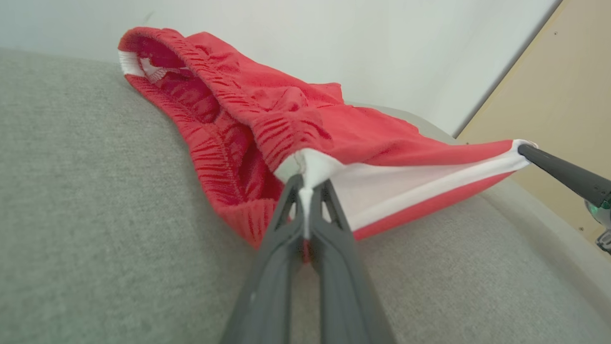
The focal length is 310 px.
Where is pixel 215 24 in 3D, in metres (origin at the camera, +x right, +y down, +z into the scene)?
(-0.124, -0.204, 0.407)

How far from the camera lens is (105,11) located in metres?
0.320

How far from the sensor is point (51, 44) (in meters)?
0.311

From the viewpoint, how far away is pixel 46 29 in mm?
300

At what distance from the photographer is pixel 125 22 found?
1.119 ft

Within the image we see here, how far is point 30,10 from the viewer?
28.0 cm

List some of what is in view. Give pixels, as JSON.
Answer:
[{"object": "gathered elastic waistband", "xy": [197, 62]}]

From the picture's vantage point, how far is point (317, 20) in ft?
1.655

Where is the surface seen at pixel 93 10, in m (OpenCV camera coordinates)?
(-0.231, -0.175, 0.313)

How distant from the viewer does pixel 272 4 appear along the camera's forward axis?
43.6 cm

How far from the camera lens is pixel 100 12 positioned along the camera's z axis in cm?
31.9
